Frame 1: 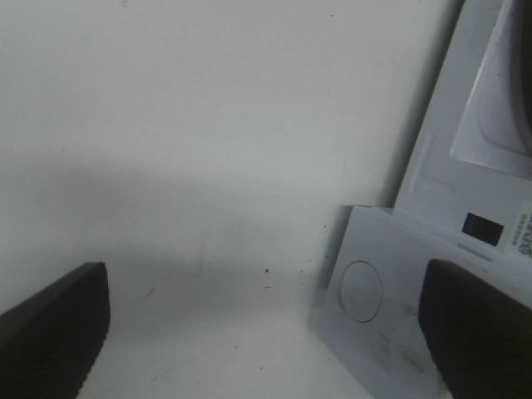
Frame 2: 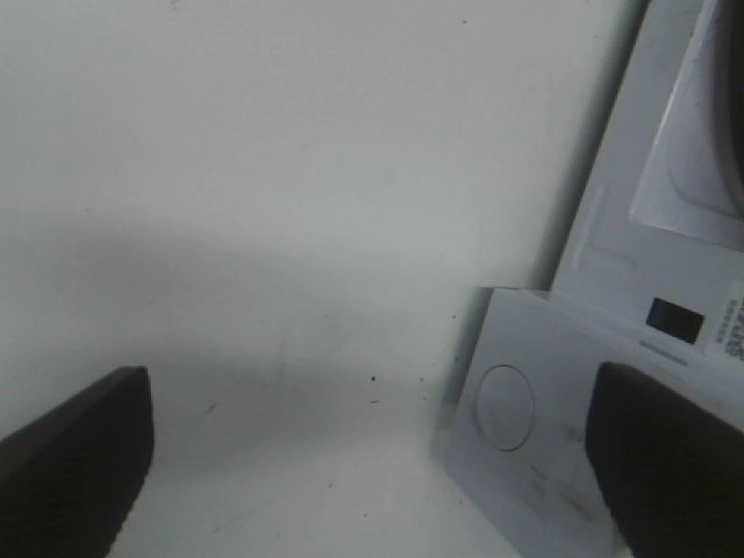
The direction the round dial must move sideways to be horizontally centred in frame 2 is left.
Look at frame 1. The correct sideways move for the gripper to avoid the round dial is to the left.
